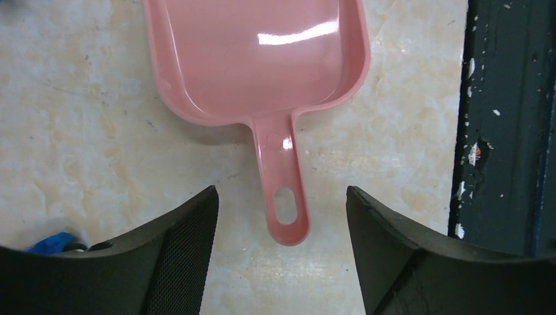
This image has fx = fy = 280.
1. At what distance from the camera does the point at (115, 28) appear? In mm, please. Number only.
201
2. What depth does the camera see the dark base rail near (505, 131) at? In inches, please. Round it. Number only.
8
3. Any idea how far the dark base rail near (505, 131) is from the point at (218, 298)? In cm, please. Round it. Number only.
26
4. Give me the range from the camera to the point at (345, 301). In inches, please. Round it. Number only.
9
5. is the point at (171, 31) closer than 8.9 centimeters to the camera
Nope.
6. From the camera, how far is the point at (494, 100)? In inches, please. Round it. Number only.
8
